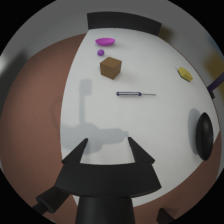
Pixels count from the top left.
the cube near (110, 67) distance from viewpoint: 0.184 metres.
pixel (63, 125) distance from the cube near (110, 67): 0.195 metres.
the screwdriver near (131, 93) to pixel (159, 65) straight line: 0.262 metres.
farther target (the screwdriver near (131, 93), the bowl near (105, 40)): The bowl.
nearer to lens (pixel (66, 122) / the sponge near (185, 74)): Pixel (66, 122).
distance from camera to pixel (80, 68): 0.244 metres.
